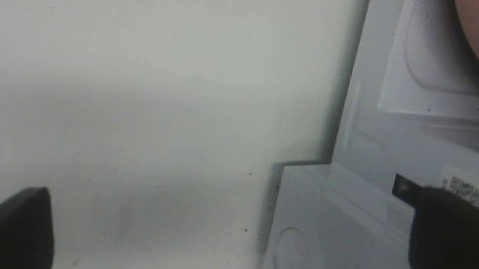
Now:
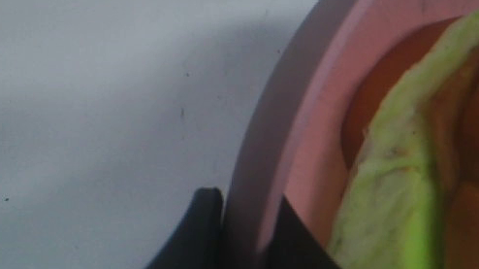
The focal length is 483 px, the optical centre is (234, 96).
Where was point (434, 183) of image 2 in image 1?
out of view
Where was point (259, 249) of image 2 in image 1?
on the gripper
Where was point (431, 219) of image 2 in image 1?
out of view
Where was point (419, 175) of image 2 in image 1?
out of view
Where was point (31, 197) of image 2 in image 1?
out of view
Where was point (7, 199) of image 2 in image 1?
out of view
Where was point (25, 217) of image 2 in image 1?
out of view
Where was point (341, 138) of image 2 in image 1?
out of view
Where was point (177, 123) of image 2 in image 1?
out of view
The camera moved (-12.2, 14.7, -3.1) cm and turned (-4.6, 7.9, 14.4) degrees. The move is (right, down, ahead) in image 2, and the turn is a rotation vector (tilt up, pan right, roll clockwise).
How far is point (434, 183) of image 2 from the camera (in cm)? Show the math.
In image 1: out of view, so can't triangulate
Depth ≈ 12.5 cm
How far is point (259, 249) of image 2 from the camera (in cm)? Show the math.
In image 1: it moves with the camera, so can't triangulate
Depth ≈ 9.1 cm
